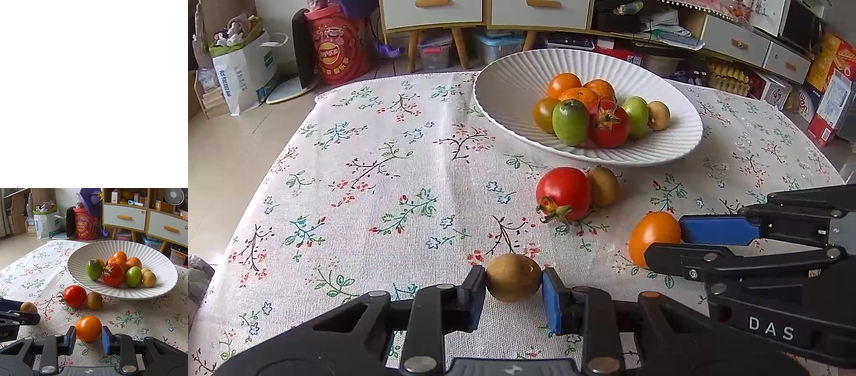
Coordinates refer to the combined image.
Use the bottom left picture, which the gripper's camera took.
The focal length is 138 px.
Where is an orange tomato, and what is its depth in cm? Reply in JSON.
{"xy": [88, 328], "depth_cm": 13.8}
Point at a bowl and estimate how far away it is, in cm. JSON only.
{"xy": [159, 258], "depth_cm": 26.2}
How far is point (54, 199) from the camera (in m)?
1.413
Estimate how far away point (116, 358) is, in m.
0.154
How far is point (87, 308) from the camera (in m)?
0.220
